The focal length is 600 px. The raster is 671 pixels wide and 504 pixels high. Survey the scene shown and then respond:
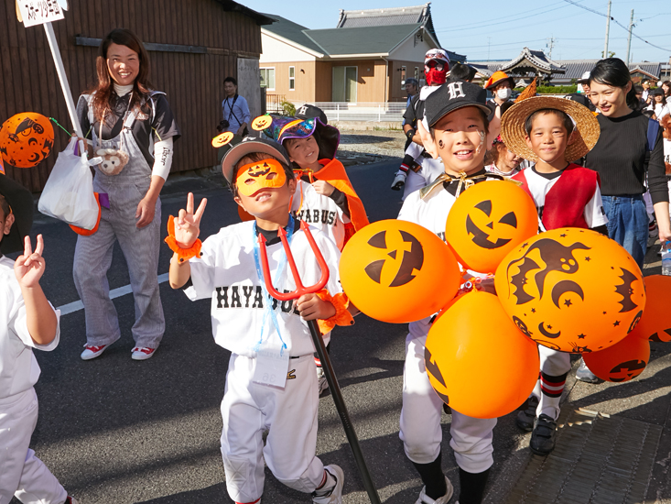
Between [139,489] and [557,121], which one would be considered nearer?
[139,489]

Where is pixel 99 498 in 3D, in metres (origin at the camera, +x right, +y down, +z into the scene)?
(-1.10, 1.15, 2.71)

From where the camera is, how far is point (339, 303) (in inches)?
90.1

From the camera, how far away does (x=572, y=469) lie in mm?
3176

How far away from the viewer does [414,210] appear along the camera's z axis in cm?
271

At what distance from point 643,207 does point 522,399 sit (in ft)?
8.89

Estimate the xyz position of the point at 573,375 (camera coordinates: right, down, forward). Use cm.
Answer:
(165, 86, 437)

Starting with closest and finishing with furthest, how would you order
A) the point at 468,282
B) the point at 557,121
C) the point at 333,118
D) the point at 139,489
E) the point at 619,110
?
the point at 468,282, the point at 139,489, the point at 557,121, the point at 619,110, the point at 333,118

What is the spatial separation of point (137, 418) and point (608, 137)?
3451 mm

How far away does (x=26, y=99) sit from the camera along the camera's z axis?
381 inches

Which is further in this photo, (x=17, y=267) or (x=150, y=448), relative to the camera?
(x=150, y=448)

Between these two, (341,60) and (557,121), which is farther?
(341,60)

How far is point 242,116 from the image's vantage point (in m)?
12.7

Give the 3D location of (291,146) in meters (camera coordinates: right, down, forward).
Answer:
(-0.29, -0.69, 3.92)

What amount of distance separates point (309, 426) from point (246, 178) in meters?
1.02

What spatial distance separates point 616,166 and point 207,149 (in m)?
11.1

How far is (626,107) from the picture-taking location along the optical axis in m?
4.09

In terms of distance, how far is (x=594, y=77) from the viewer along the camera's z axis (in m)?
4.00

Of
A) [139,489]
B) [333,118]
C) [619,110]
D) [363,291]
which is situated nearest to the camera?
[363,291]

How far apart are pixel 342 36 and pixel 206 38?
27.7m

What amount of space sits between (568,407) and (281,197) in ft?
8.30

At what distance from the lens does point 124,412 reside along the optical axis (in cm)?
347

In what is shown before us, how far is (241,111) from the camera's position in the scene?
12.7 metres
